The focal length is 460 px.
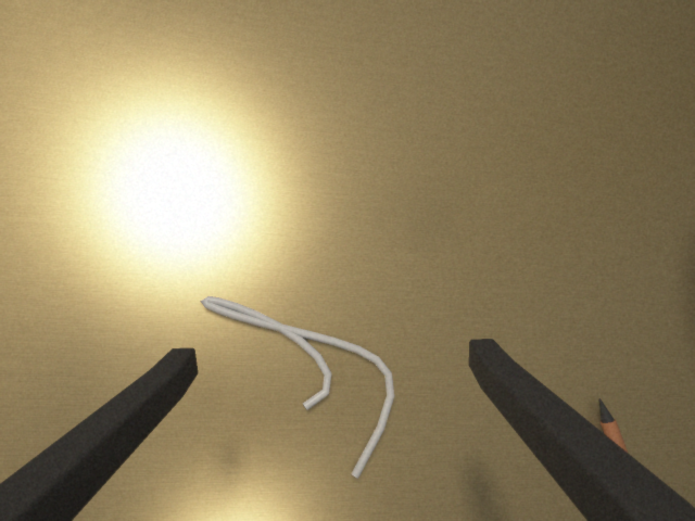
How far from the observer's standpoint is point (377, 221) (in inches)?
11.75

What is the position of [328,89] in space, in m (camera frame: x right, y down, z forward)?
(-0.013, -0.115, 0.312)

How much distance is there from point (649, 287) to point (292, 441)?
0.270 meters

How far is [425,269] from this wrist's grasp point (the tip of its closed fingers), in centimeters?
13.5

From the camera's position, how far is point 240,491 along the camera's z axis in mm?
248

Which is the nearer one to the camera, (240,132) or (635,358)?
(240,132)

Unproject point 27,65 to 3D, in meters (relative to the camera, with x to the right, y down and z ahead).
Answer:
(-0.188, -0.114, 0.273)

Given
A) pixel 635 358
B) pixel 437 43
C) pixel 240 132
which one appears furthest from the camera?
pixel 437 43

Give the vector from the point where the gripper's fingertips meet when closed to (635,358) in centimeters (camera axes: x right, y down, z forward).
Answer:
(20.2, 3.0, 13.8)

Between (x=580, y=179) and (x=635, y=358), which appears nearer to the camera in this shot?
(x=635, y=358)

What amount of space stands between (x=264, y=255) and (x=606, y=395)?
0.789 feet

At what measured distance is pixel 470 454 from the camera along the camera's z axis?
279 mm

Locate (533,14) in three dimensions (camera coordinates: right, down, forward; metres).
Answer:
(0.146, -0.193, 0.365)

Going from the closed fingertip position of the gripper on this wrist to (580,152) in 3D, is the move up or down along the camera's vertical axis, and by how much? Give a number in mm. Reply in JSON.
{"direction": "up", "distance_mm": 118}

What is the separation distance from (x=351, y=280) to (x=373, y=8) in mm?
200

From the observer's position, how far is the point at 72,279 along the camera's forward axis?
0.830ft

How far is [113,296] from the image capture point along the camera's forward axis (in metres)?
0.256

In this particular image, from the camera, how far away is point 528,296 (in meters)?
0.310

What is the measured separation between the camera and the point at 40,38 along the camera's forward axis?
0.912 ft

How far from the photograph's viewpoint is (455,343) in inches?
11.49

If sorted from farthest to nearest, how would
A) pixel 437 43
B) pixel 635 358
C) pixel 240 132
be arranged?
pixel 437 43 > pixel 635 358 > pixel 240 132

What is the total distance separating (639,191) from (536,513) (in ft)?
0.787

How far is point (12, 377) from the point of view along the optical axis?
23.7 centimetres

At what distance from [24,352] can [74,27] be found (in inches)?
7.66

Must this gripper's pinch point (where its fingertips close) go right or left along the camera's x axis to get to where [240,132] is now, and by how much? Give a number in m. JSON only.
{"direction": "left", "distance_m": 0.061}
